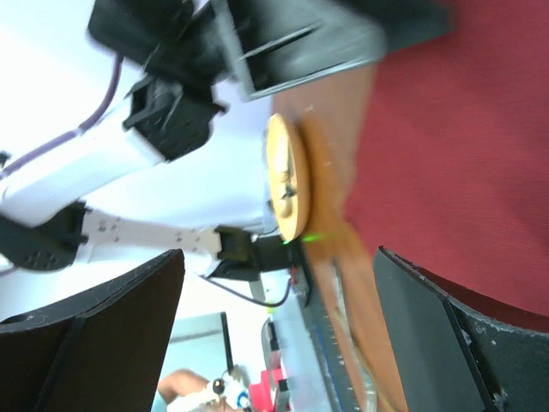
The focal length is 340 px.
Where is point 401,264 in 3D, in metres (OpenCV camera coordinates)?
(0.042, 0.019, 0.117)

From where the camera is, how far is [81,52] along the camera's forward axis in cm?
55.5

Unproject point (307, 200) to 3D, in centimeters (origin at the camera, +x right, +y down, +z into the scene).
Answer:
(3.6, -1.5, 46.5)

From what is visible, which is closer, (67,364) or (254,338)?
(67,364)

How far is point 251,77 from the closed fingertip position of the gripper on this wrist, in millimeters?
106

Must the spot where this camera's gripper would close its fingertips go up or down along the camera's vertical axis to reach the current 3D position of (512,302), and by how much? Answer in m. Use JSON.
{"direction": "down", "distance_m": 0.026}

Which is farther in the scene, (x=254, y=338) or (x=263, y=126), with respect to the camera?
(x=254, y=338)

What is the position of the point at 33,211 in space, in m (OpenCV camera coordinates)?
(-0.269, 0.000, 0.361)

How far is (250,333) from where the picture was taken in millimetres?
2619

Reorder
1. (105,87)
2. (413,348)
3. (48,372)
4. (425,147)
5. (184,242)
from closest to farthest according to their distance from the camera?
(48,372)
(413,348)
(425,147)
(184,242)
(105,87)

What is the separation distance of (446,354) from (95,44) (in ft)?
0.973

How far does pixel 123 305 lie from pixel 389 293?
91 mm

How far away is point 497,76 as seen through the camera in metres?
0.151

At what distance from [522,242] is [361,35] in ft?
0.383

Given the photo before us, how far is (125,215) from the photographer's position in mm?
846

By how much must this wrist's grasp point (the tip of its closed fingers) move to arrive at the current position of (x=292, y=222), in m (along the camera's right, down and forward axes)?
(0.019, 0.001, 0.409)

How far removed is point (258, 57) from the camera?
0.632 feet

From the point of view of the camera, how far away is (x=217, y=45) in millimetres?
254

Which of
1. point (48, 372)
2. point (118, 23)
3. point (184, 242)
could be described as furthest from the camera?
point (184, 242)

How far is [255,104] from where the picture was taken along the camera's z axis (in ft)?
2.308

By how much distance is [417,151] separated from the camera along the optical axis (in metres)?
0.218

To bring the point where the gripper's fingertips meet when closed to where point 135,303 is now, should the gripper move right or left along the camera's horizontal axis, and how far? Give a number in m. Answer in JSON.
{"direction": "left", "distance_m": 0.042}

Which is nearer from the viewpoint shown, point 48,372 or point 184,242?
point 48,372

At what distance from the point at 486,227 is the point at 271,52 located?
148mm

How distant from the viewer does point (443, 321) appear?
3.36 inches

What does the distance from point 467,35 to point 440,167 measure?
0.070 metres

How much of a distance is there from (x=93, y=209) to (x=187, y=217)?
45.6 centimetres
